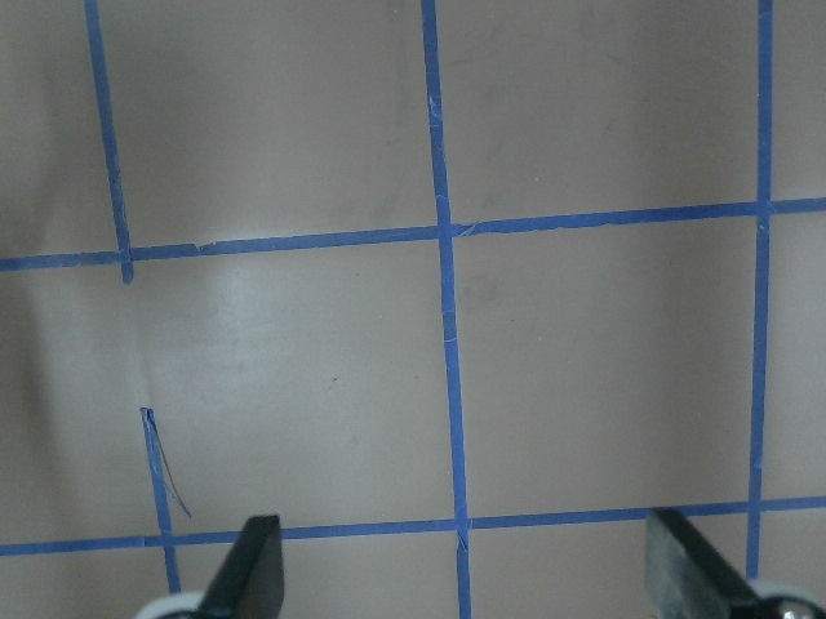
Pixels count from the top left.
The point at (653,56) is 0.0 centimetres above the work surface.
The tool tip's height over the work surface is 31.0 centimetres.
